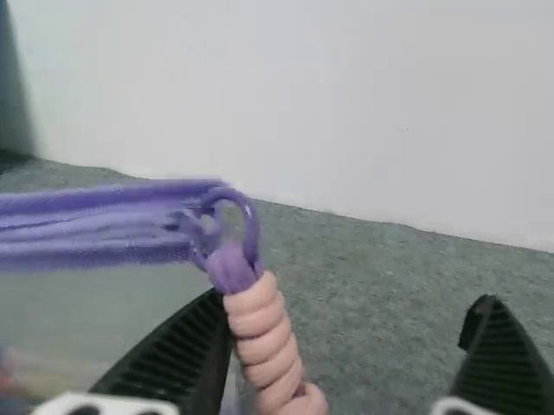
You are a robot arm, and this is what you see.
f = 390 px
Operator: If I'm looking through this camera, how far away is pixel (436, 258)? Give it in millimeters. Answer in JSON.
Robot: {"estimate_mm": 486}
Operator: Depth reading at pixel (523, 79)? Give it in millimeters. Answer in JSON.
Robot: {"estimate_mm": 441}
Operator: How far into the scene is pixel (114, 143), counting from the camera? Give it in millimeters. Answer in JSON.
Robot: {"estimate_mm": 551}
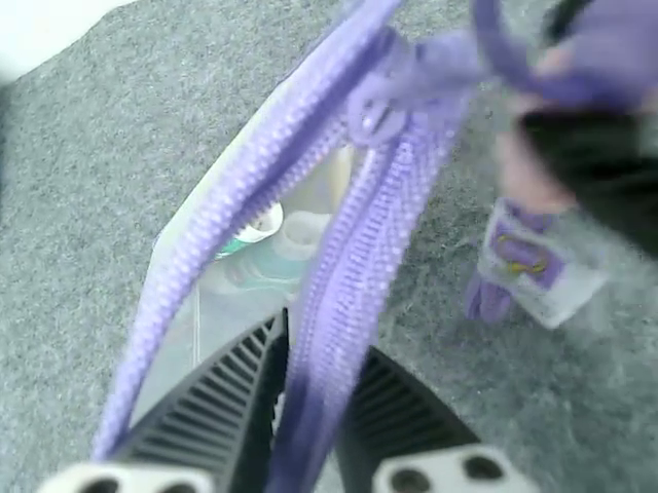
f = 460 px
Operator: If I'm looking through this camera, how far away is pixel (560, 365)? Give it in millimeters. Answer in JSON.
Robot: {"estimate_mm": 195}
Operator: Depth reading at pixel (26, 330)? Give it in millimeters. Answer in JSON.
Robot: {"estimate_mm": 300}
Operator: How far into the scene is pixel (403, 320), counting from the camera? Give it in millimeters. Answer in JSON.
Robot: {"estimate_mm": 223}
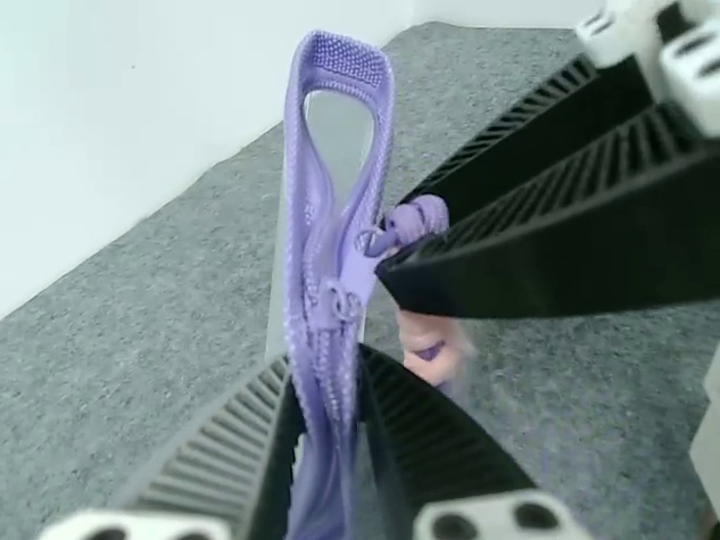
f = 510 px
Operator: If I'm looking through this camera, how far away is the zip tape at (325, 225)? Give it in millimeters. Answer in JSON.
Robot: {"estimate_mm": 129}
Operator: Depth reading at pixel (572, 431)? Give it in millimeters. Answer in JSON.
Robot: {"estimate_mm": 261}
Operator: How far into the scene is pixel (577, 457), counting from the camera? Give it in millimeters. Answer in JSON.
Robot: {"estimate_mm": 251}
